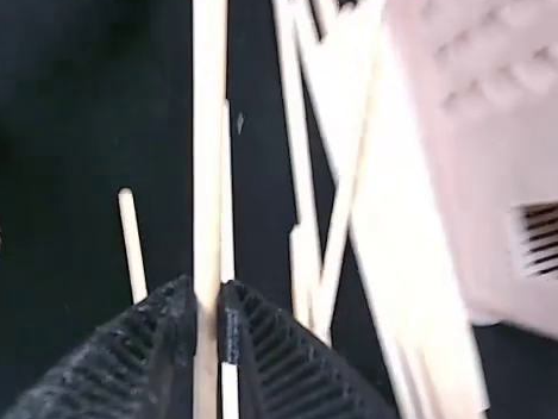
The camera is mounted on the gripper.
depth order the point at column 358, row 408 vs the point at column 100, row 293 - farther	the point at column 100, row 293
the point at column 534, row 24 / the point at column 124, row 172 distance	0.139 meters
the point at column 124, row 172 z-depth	0.201 meters
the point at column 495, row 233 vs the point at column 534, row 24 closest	the point at column 534, row 24
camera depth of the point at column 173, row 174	0.204 meters
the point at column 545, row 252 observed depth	0.170 meters
